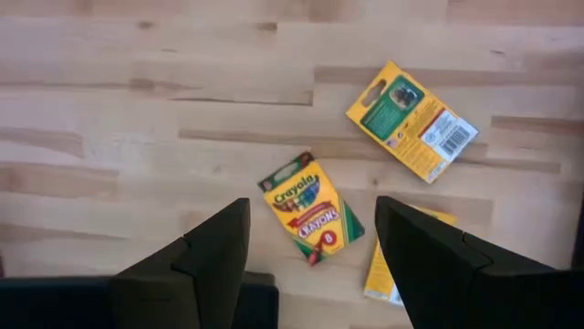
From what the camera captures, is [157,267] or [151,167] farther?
[151,167]

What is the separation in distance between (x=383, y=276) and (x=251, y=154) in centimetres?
20.1

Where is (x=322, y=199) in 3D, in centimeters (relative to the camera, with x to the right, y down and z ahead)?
(3.4, 3.8, 32.7)

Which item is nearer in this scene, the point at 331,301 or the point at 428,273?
the point at 428,273

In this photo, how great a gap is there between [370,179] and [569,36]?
231 millimetres

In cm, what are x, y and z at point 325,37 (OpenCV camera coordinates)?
(3.6, -13.5, 31.5)

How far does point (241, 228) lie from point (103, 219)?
0.375 meters

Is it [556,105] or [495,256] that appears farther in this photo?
[556,105]

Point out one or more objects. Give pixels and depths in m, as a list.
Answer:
- crayon box (311, 207): 0.330 m

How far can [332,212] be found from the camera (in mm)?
328

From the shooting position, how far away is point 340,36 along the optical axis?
1.026 ft

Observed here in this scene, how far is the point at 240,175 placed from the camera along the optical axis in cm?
34.8

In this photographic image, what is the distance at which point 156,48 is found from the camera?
343mm

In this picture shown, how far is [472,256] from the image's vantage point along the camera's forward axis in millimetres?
66

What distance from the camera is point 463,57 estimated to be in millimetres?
299

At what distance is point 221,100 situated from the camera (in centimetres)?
34.0

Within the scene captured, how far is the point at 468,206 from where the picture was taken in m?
0.317

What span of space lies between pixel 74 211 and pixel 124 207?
7.4 centimetres
